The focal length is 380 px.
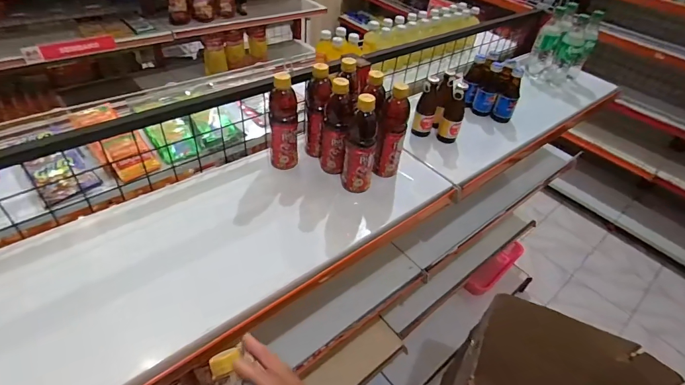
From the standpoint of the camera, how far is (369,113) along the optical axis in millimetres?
637

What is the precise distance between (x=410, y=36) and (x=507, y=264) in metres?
1.156

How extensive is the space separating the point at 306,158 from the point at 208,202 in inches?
8.85

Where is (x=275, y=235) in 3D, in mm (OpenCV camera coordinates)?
(-116, 75, 660)

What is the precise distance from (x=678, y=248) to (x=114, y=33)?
2.837 metres

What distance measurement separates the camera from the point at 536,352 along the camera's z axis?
2.834ft

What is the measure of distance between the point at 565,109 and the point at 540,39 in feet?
0.736

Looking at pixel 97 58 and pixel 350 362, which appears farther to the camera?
pixel 97 58

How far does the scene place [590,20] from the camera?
1.027 metres

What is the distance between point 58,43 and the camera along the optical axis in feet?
4.845

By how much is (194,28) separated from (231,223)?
146.8 cm

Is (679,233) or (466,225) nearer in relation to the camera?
(466,225)

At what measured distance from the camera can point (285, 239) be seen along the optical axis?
0.656 metres

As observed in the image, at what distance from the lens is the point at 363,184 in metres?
0.722

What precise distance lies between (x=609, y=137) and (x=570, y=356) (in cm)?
174.4

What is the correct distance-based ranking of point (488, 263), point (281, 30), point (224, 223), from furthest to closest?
point (281, 30) → point (488, 263) → point (224, 223)

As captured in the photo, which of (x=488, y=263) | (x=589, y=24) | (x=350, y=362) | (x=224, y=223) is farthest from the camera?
(x=488, y=263)

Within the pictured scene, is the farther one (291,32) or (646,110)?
(291,32)

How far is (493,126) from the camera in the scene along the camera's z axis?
952 mm

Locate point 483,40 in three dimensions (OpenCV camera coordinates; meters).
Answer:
(0.434, -0.468, 1.152)

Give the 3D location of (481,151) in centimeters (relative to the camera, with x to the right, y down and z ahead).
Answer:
(35.6, -10.5, 96.6)

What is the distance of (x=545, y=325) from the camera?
802 millimetres

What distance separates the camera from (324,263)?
615 millimetres
